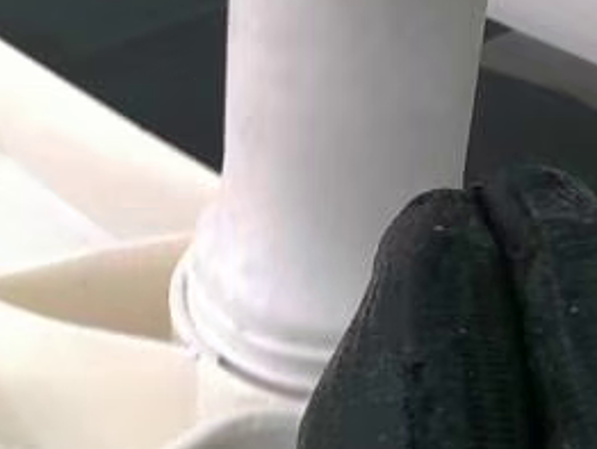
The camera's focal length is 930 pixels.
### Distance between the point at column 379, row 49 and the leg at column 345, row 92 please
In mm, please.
The estimated distance from the leg at column 345, row 92 to the point at column 379, row 49 is 9 millimeters.

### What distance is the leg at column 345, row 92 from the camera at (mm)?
In camera coordinates, the leg at column 345, row 92 has a depth of 142 millimeters.

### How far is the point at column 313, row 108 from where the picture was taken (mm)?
Measured from the camera, the point at column 313, row 108 is 144 millimeters away.

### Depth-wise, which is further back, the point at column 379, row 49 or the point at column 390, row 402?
Between the point at column 379, row 49 and the point at column 390, row 402, the object deeper in the scene is the point at column 379, row 49.

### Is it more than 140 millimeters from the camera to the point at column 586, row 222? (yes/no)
No

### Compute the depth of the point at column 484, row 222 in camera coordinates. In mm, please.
The range from the camera to the point at column 484, row 222 is 82 millimeters.

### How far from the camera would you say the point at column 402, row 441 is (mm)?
The estimated depth of the point at column 402, row 441 from the camera is 61 millimeters.

